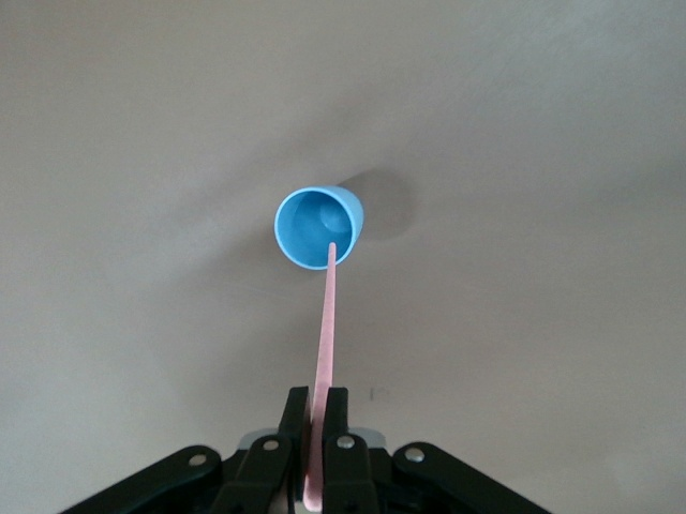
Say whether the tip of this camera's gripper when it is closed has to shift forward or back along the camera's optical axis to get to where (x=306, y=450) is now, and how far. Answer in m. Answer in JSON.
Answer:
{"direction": "back", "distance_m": 0.027}

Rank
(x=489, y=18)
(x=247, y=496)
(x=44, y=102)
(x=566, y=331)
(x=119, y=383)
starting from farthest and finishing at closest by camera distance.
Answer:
(x=119, y=383)
(x=44, y=102)
(x=566, y=331)
(x=489, y=18)
(x=247, y=496)

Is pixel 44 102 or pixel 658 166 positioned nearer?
pixel 658 166

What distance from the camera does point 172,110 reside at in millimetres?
492

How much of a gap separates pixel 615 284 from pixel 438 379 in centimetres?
22.1

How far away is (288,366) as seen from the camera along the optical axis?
0.549 metres

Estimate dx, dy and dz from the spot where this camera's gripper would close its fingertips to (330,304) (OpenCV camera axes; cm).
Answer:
(0.2, -3.2, 8.6)

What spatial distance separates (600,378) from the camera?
0.463m

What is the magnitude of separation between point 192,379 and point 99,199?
10.93 inches

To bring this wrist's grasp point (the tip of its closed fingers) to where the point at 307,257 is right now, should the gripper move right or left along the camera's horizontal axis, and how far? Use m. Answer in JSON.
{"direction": "left", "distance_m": 0.027}

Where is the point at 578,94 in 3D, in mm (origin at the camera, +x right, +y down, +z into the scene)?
(224, -158, 395)

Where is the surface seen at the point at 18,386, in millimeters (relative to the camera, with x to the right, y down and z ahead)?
(-540, 211, 679)

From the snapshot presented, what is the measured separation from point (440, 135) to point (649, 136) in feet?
0.640

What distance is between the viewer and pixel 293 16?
435mm

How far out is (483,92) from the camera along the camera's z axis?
1.356ft

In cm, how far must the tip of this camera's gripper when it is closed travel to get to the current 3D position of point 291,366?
39.8

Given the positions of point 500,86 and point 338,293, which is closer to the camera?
point 500,86

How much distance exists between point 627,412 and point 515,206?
10.72 inches

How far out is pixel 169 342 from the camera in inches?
22.95

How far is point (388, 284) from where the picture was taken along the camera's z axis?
0.488 metres

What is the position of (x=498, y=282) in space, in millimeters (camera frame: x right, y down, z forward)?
(170, 26, 459)

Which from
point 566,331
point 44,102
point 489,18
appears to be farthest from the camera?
point 44,102

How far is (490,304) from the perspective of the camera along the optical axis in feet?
1.537

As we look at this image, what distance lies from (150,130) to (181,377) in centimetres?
34.1

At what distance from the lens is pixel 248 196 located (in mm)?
498

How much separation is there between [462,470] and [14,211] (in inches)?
27.66
